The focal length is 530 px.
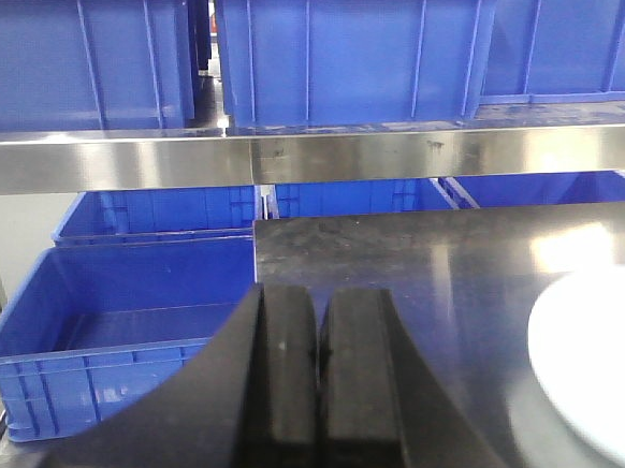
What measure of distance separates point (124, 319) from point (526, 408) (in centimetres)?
92.7

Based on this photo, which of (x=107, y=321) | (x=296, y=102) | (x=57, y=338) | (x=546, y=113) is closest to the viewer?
(x=296, y=102)

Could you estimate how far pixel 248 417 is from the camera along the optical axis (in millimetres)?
77

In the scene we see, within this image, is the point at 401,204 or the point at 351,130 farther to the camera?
the point at 401,204

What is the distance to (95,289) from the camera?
1.11 meters

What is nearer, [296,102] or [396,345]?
[396,345]

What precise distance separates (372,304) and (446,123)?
57.2 centimetres

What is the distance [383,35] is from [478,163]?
186mm

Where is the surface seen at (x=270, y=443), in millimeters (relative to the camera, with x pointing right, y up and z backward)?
(-6, -30, -79)

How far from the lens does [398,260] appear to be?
0.55 metres

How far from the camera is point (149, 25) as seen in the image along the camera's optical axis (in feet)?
1.81

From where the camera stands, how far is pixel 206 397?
0.248 feet

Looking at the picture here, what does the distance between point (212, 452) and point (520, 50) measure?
79.5cm

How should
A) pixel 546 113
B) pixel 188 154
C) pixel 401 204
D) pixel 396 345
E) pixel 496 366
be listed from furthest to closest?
pixel 401 204 > pixel 546 113 > pixel 188 154 > pixel 496 366 > pixel 396 345

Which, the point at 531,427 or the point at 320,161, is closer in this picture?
the point at 531,427

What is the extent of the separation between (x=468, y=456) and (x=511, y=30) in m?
0.77

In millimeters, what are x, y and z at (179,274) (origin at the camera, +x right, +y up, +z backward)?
(-282, -85, -1125)

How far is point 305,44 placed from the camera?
0.60 meters

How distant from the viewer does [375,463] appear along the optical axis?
0.07m

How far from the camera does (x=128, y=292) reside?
3.692ft

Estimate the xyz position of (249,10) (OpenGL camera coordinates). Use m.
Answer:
(-0.069, 0.246, -0.569)

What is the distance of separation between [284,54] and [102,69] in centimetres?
20.2

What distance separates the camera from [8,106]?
0.58 m
